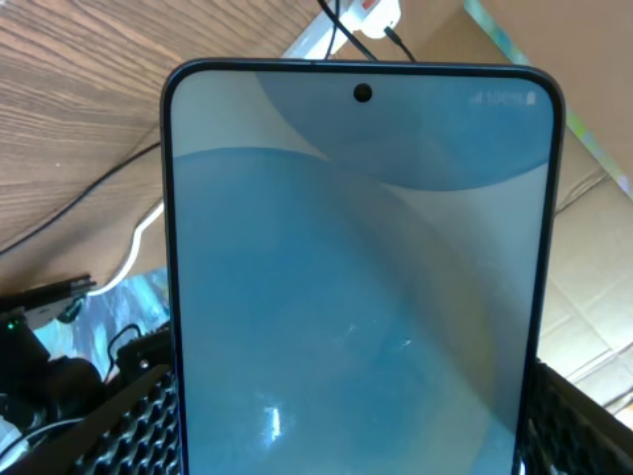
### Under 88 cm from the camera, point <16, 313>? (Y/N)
Y

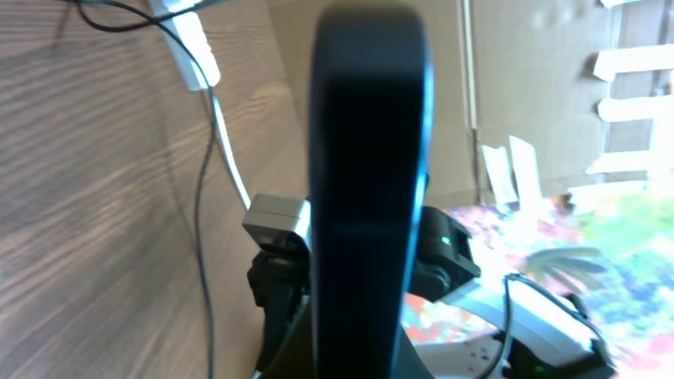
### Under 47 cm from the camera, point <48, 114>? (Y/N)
Y

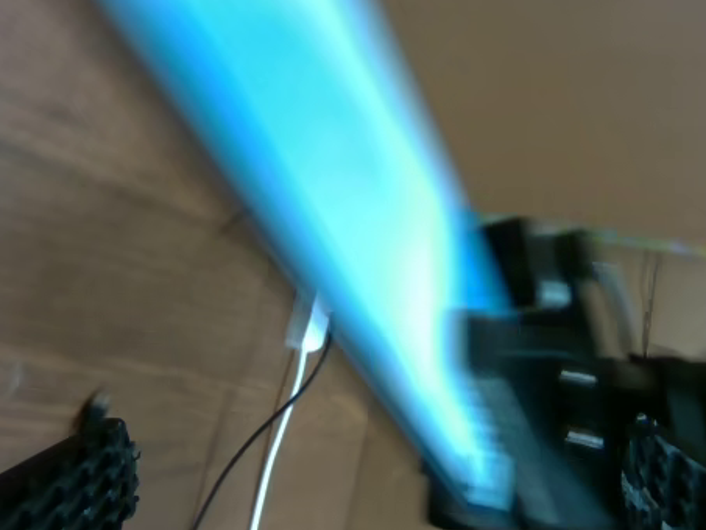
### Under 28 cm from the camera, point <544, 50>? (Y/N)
N

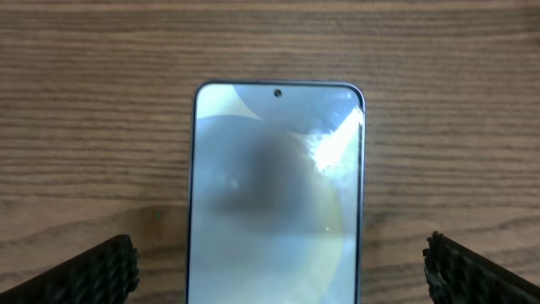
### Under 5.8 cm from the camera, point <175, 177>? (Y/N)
N

